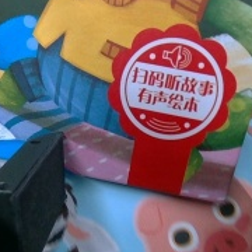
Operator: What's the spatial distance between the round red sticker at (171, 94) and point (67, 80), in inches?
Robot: 1.2 inches.
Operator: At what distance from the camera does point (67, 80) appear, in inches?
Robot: 3.4 inches.
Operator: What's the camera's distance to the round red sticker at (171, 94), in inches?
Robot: 3.3 inches.
